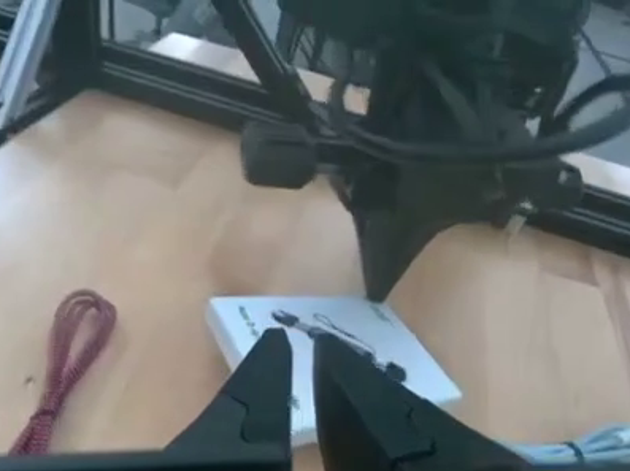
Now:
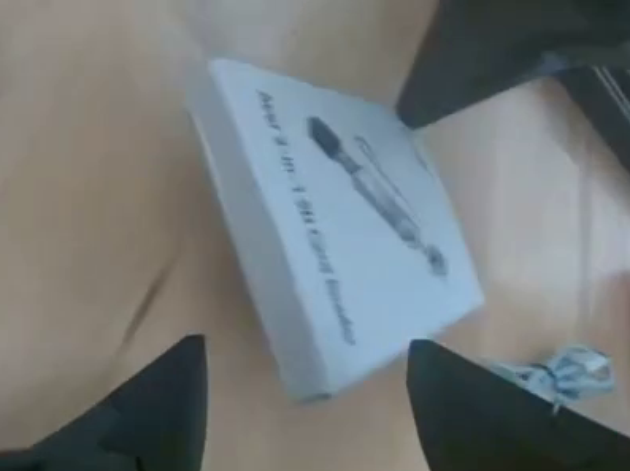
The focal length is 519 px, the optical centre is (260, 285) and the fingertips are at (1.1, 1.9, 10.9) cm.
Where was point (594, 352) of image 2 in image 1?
out of view
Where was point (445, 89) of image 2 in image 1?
[378, 273]
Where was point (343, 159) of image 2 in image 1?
[299, 326]
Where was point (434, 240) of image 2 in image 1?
[391, 359]
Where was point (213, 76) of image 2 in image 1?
[212, 305]
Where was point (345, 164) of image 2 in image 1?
[301, 328]
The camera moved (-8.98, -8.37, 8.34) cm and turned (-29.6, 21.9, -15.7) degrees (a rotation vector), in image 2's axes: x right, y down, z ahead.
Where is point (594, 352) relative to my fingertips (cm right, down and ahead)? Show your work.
Match in image 1: out of view, so can't triangulate
Depth ≈ 24.7 cm
Right of the camera ≈ 16.1 cm
Down from the camera ≈ 3.3 cm
Offset = (right, down, depth) - fingertips = (16.1, 3.3, 24.7) - (1.1, 1.9, 10.9) = (15.0, 1.4, 13.8) cm
Between the fingers? no
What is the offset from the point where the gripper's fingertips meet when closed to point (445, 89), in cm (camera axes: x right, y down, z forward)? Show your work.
Match in image 1: (378, 273)
Lens distortion: small
Without the rotation = (378, 273) rotated by (29.6, -21.9, 15.7) degrees = (217, -13)
Disparity in x = 217 - 445 = -228 px
Pixels from centre = 217 - 260 = -43 px
Depth = (focal length × move right - pixels from centre × move ahead) / disparity = (519 × (-8.98) - (-43) × 8.34) / (-228) = (-4660.62 - (-358.62)) / (-228) = -4302 / (-228) = 18.9 cm
Right of the camera = (x - centre x) × depth / focal length = (445 - 260) × 18.9 / 519 = 6.7 cm
Down from the camera = (y - centre y) × depth / focal length = (89 - 285) × 18.9 / 519 = -7.1 cm
Offset = (right, down, depth) - fingertips = (6.7, -7.1, 18.9) - (1.1, 1.9, 10.9) = (5.6, -9.0, 8.0) cm
Between the fingers? no
